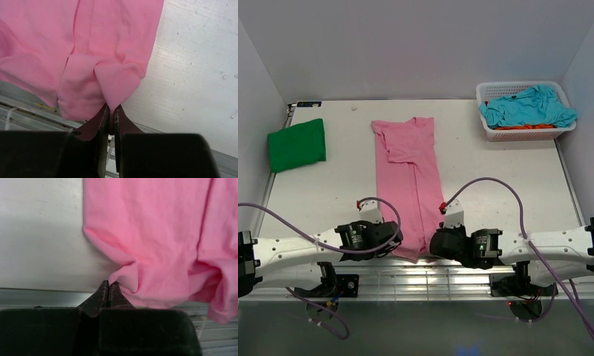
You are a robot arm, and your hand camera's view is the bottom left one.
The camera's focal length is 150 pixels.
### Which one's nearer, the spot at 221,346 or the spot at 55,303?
the spot at 55,303

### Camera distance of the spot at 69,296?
7.0 in

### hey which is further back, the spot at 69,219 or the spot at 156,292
the spot at 156,292

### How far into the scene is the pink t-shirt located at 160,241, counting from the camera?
6.9 in

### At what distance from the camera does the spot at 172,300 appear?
7.4 in

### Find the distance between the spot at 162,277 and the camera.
7.4 in

